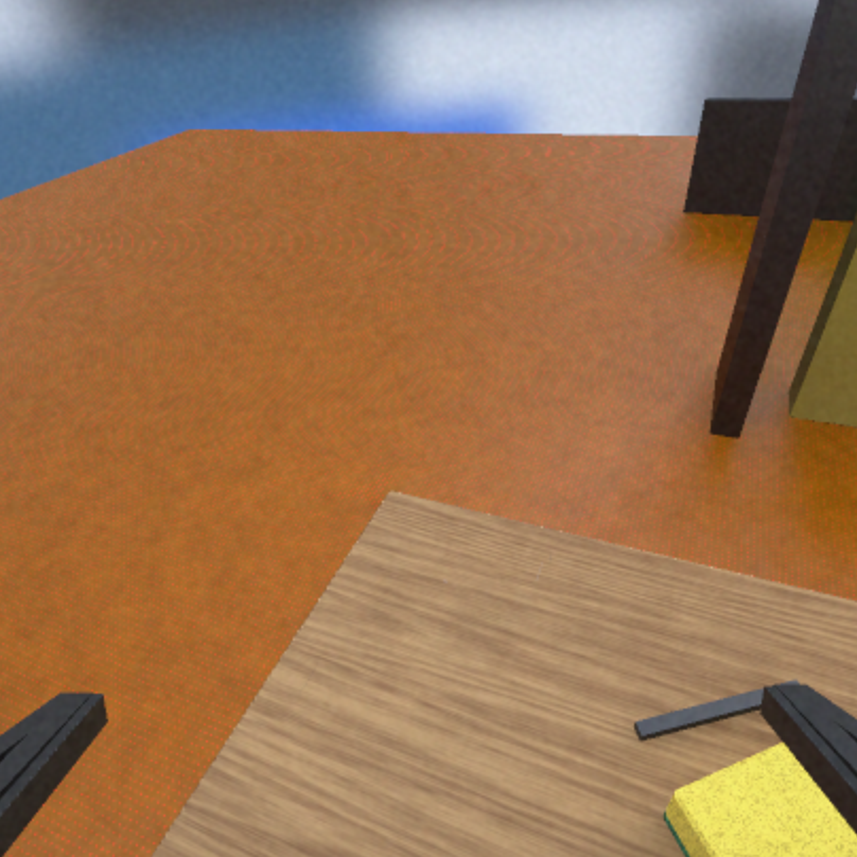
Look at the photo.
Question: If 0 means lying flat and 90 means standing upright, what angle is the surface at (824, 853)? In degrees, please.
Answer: Approximately 0 degrees

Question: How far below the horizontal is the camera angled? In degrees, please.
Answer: Approximately 38 degrees

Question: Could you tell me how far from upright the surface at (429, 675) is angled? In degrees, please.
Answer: Approximately 90 degrees

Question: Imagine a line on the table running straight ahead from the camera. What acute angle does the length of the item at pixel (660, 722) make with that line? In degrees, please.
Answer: Approximately 83 degrees

